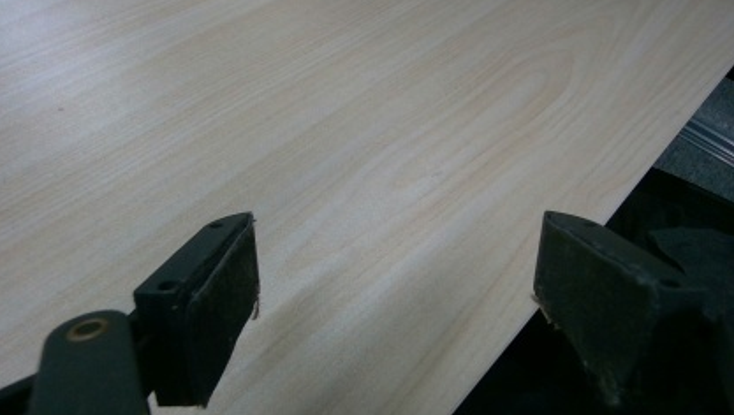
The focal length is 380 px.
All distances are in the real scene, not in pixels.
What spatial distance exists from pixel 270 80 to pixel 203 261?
0.123 metres

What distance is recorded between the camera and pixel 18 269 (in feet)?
0.403

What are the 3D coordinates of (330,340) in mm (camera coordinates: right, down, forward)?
(-12, 41, 119)

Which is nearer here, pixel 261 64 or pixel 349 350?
pixel 349 350

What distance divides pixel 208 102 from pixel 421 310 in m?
0.123

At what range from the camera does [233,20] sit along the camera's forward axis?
192mm

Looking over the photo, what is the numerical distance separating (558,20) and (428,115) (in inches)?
4.39

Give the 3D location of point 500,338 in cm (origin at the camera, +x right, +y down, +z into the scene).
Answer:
(4.3, 4.2, 12.3)

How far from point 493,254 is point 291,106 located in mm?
103

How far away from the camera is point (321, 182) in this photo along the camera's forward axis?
148 millimetres

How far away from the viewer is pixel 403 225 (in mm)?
141

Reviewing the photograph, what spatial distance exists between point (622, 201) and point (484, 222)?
2.39 inches

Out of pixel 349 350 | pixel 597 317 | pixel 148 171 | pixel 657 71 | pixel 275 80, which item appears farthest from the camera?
pixel 657 71

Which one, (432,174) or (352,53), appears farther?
(352,53)

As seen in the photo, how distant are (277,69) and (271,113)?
0.027m

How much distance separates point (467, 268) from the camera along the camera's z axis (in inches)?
5.29

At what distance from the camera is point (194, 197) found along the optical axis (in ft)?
0.461

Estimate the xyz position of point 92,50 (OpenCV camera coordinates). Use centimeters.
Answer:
(-12.7, -7.3, 17.5)

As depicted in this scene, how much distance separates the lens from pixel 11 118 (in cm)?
15.2

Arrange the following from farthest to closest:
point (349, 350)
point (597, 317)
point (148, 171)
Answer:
point (148, 171), point (349, 350), point (597, 317)

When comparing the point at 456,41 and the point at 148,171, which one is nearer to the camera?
the point at 148,171

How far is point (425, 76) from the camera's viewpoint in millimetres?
181

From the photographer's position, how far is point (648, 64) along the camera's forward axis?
198 millimetres
